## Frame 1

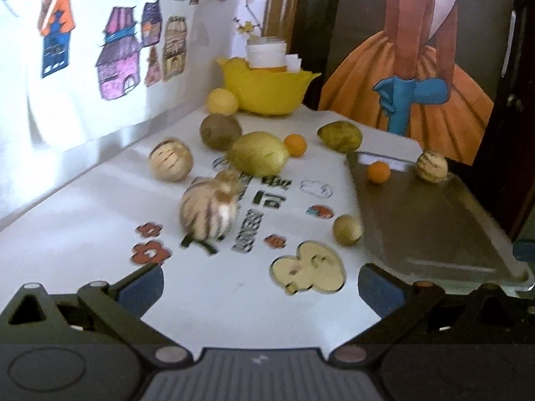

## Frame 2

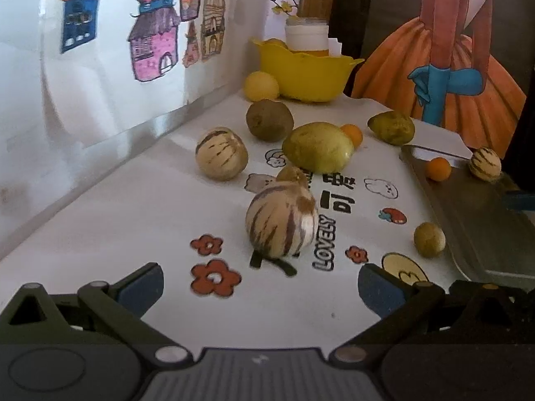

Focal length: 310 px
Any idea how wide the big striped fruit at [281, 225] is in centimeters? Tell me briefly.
Looks like 4.7 centimetres.
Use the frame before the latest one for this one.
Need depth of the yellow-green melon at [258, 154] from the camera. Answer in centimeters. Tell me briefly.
Close to 34.0 centimetres.
